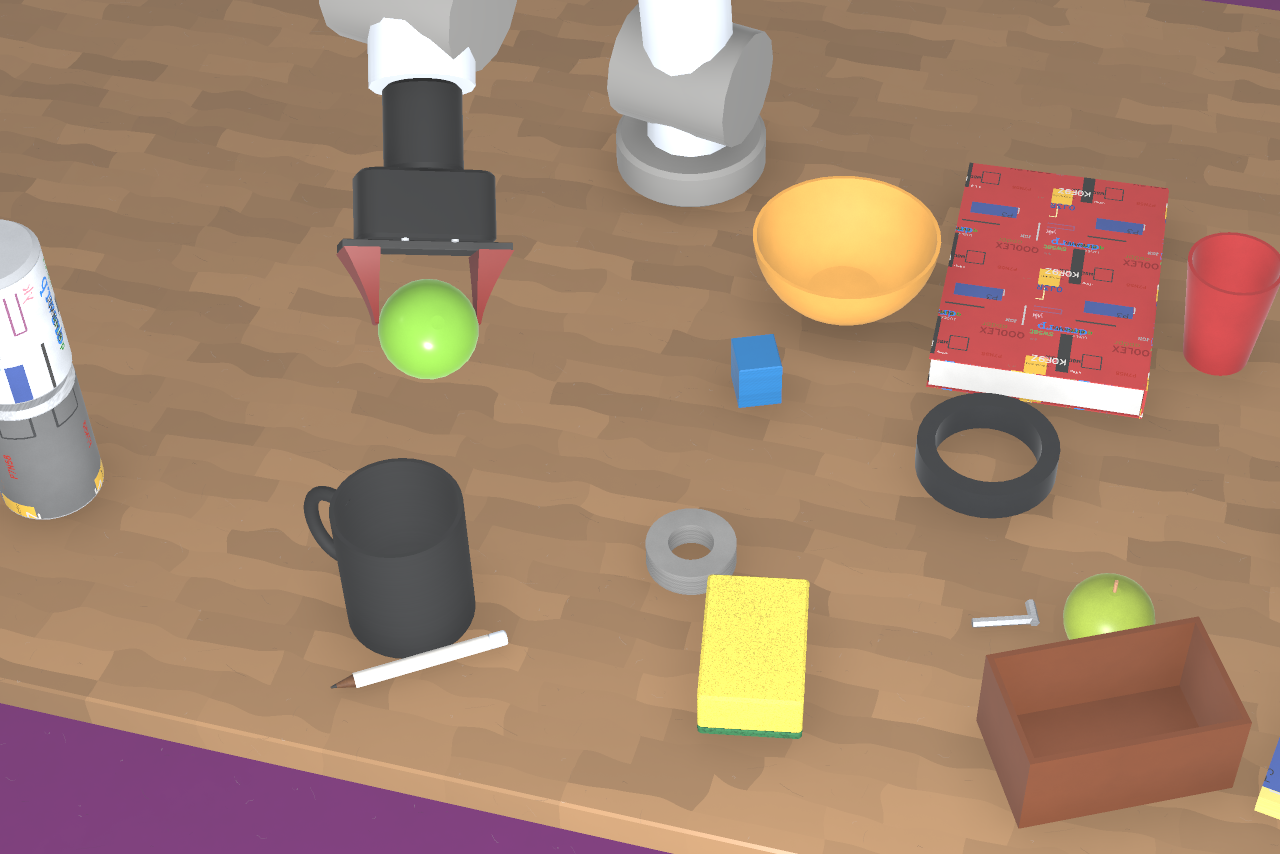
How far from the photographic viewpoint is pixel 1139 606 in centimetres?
141.7

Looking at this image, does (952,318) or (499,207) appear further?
(499,207)

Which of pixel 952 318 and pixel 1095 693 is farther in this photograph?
pixel 952 318

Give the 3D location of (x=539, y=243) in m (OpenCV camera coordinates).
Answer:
(-0.081, -0.148, 1.757)

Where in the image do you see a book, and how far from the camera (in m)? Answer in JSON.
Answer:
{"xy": [1051, 290], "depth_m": 1.660}

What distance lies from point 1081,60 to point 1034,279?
1.084 ft

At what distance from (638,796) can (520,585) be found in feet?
0.637

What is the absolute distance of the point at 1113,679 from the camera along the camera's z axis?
1.410m

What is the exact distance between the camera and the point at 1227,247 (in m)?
1.615

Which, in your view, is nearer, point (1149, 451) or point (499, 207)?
point (1149, 451)

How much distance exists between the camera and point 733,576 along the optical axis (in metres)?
1.457

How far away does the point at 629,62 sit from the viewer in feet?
5.668

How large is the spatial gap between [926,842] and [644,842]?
17.8 cm

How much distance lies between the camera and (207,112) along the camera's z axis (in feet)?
6.189

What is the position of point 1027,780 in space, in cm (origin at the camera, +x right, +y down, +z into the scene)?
(23.6, 21.5, 132.2)

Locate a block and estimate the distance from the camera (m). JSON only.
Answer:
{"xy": [756, 370], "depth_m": 1.595}

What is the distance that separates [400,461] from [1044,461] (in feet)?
1.500

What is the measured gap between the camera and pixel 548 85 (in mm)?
1903

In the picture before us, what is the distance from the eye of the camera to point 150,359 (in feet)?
5.487
